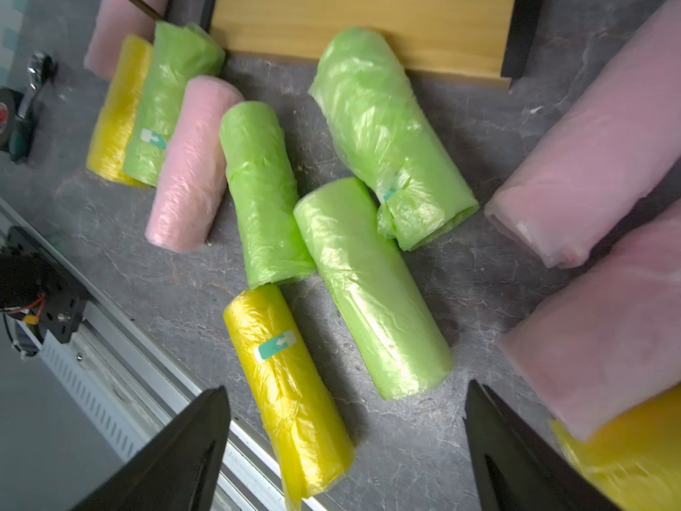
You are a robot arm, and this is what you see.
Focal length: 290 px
Operator: Give me a length estimate for the lime green plastic roll at x=388, y=145.
A: 14.4 centimetres B: 7.9 centimetres
Robot: A
Operator: How wide is the lime green plastic roll at x=388, y=145 where the fingers would close on it?
A: 19.9 centimetres B: 6.0 centimetres C: 10.9 centimetres D: 36.4 centimetres
Robot: B
Operator: What's the grasp width for the yellow roll at x=304, y=425?
A: 4.8 centimetres B: 1.5 centimetres C: 2.2 centimetres D: 3.2 centimetres
Robot: A
